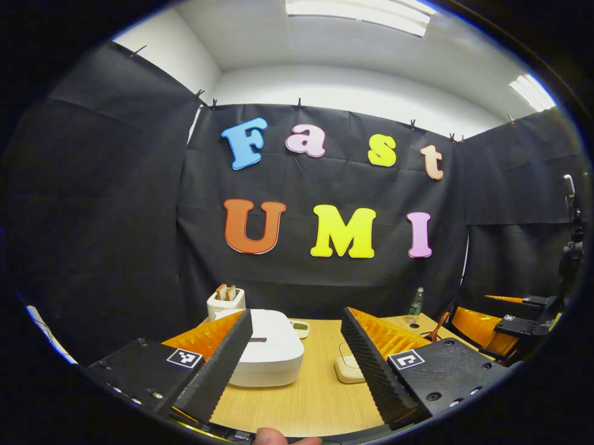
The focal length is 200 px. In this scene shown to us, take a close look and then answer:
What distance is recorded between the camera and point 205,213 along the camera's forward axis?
3.030ft

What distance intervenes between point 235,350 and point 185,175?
3.400 ft

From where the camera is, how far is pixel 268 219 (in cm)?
97.6

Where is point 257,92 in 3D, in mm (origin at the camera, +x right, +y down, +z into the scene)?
(-269, -966, 1008)

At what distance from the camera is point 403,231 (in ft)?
3.182

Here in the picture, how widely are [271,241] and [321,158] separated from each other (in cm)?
55.7

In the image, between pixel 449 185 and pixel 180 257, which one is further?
pixel 449 185

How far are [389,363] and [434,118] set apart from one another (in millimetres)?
1706

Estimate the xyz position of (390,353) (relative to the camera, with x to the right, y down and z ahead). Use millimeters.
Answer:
(45, 73, 68)

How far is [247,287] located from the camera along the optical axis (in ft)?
3.014

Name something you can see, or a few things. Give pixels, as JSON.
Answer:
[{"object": "shut cooker", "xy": [271, 348]}, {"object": "worktop", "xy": [310, 395]}]

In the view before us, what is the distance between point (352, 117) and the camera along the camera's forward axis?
1003 millimetres

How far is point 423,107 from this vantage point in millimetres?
1040

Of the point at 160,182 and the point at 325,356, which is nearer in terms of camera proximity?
the point at 325,356

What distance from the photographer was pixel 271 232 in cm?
97.1

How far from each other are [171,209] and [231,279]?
0.492 metres

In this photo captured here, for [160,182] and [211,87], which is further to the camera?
[211,87]

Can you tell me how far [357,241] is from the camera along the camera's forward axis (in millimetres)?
980
